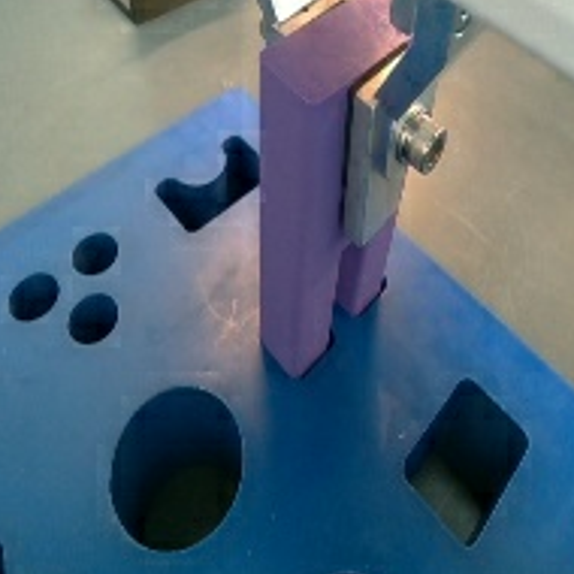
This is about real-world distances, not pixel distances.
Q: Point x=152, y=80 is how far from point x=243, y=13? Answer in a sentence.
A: Point x=152, y=80 lies at a distance from point x=243, y=13 of about 10.4 centimeters.
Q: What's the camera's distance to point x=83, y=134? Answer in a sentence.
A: Point x=83, y=134 has a depth from the camera of 32.3 centimeters.
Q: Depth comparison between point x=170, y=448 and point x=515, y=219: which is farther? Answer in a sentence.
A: Between point x=170, y=448 and point x=515, y=219, the more distant from the lens is point x=515, y=219.
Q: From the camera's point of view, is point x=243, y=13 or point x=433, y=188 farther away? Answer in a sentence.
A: Depth comparison of point x=433, y=188 and point x=243, y=13: the farther is point x=243, y=13.
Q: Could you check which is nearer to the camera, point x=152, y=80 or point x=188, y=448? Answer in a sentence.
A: Between point x=152, y=80 and point x=188, y=448, the lens is nearest to point x=188, y=448.
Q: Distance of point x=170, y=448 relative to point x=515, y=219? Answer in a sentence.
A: The real-world distance between point x=515, y=219 and point x=170, y=448 is approximately 23.2 centimeters.
